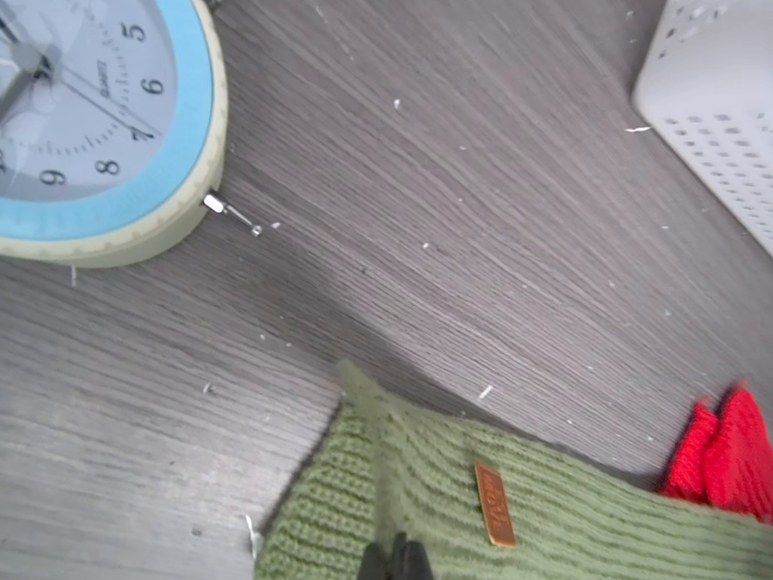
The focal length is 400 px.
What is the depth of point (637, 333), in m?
0.26
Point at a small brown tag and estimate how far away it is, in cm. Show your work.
Pixel: (494, 513)
Opposite edges: (485, 464), (503, 547)
Size in pixels = √((503 − 485)² + (547 − 464)²) = 85 px
True size ≈ 4.2 cm
Distance = focal length × true size / size in pixels = 400 × 4.2 / 85 = 19.8 cm
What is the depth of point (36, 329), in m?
0.13
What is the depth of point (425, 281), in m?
0.19
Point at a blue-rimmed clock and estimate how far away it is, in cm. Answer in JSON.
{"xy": [4, 116], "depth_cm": 9.2}
